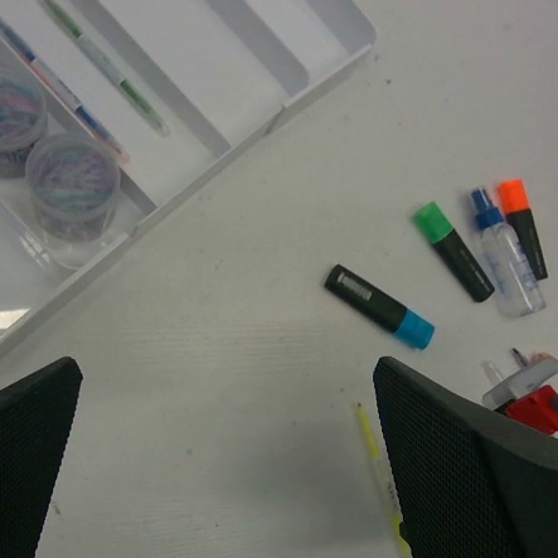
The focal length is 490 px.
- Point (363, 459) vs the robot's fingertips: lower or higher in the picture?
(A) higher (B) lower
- (B)
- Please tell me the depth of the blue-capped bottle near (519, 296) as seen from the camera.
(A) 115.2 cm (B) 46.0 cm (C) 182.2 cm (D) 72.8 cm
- (B)
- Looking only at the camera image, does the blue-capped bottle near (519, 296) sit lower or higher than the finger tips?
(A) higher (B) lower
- (A)
